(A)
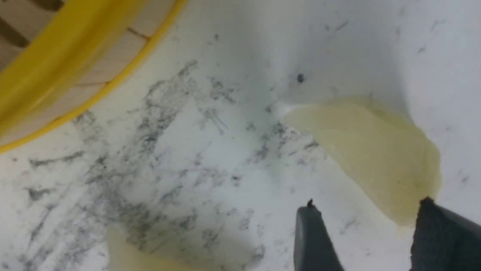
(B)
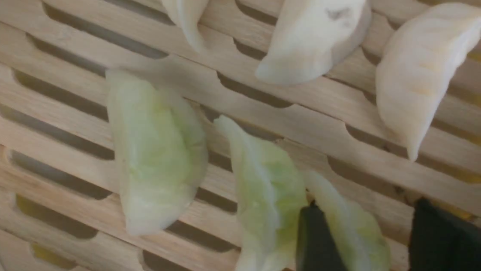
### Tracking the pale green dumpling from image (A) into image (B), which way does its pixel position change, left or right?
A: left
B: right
A: left

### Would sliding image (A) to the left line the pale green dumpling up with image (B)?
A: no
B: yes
B: yes

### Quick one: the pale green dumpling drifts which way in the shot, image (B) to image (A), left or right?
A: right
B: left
A: right

